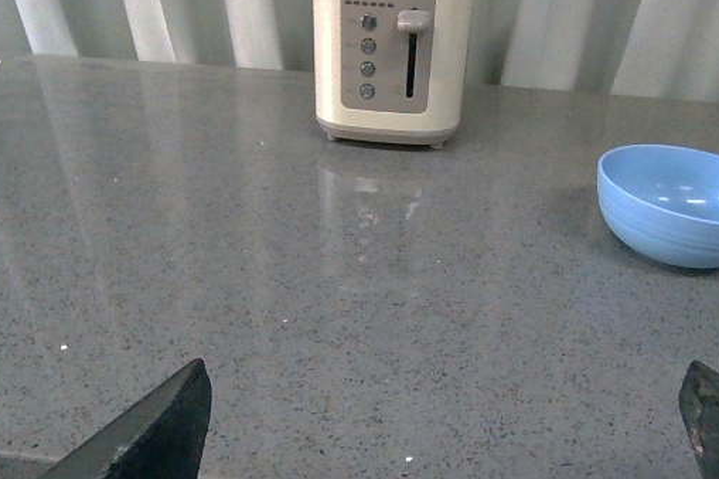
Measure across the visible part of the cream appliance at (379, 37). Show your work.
Actual size ≈ 14.2 cm
Opposite edges: (314, 34), (467, 43)
Size in the image = sqrt((467 - 314)^2 + (43 - 34)^2) = 153 px
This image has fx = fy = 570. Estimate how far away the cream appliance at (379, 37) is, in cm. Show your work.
Depth = focal length * actual size / size in the image = 570 * 14.2 / 153 = 52.9 cm
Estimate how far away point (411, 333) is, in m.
0.336
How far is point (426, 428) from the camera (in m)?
0.276
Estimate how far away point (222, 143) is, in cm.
58.3
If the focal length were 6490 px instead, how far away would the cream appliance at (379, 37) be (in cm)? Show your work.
Depth = focal length * actual size / size in the image = 6490 * 14.2 / 153 = 602.3 cm
